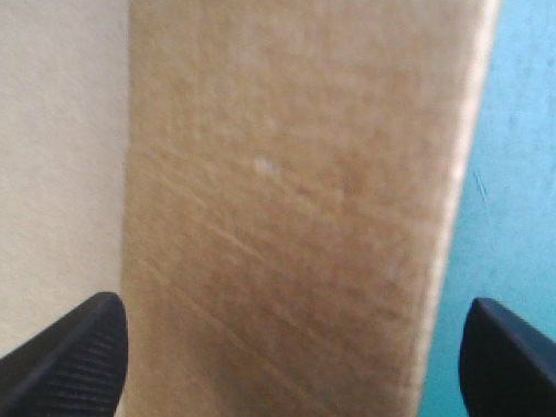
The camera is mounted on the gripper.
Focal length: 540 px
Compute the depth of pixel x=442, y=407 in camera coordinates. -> about 20.1 centimeters
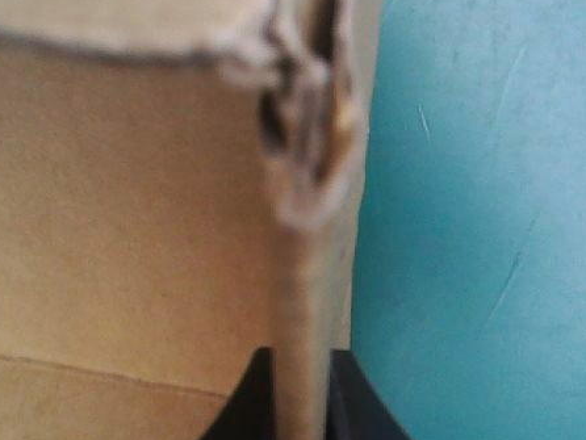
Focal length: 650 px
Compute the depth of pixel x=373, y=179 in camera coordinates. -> about 21.1 centimeters
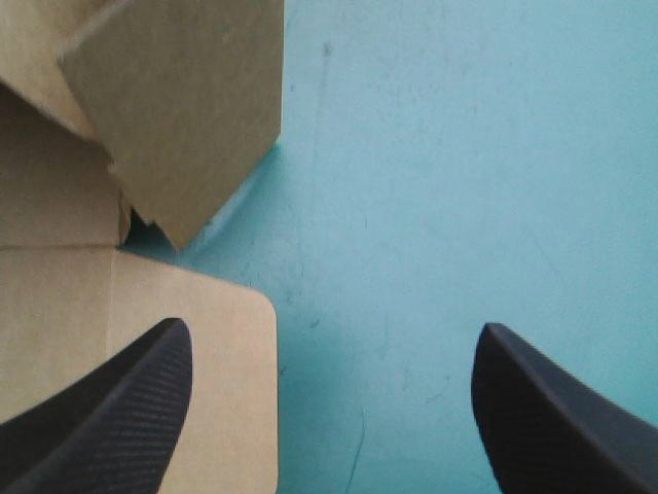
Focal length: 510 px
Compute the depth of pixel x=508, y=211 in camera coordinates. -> about 34.5 centimeters
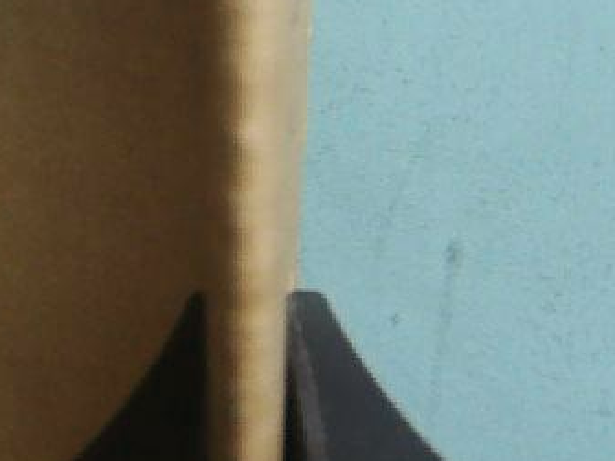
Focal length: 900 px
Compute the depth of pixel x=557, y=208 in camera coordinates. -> about 40.5 centimeters
